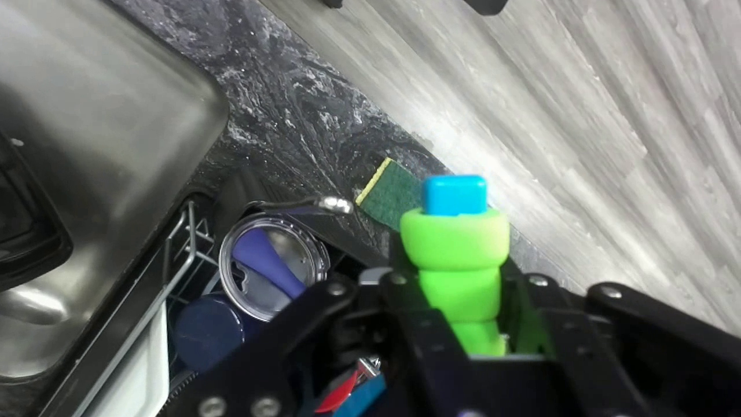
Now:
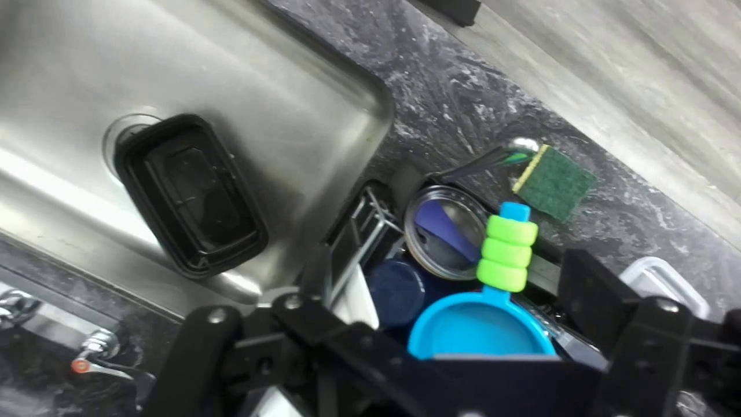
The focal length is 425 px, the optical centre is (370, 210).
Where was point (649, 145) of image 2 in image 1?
[491, 142]
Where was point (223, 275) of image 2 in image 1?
[11, 291]
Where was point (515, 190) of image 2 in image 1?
[358, 202]
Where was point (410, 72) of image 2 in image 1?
[247, 70]
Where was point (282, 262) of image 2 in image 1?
[97, 267]
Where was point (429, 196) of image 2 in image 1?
[253, 223]
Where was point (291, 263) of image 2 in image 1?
[111, 268]
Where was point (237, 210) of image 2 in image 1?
[29, 209]
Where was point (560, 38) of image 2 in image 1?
[422, 33]
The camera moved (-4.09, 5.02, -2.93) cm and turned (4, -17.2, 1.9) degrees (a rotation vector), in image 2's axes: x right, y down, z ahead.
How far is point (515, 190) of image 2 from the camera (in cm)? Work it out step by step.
Same point in image 1: (358, 202)
Lens distortion: small
Corrected for the turn = (358, 202) rotated by (-4, 17.2, -1.9) degrees = (489, 230)
Disparity in y = 230 - 190 = 40 px
Pixels from centre = 230 - 210 = 20 px
Depth = (focal length * move down - pixels from centre * move ahead) / disparity = (425 * 5.02 - 20 * (-2.93)) / 40 = (2133.5 - (-58.6)) / 40 = 2192.1 / 40 = 54.8 cm
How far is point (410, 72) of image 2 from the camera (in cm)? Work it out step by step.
Same point in image 1: (247, 70)
Lens distortion: small
Corrected for the turn = (247, 70) rotated by (-4, 17.2, -1.9) degrees = (375, 109)
Disparity in y = 109 - 72 = 37 px
Pixels from centre = 109 - 210 = -101 px
Depth = (focal length * move down - pixels from centre * move ahead) / disparity = (425 * 5.02 - (-101) * (-2.93)) / 37 = (2133.5 - 295.93) / 37 = 1837.57 / 37 = 49.7 cm
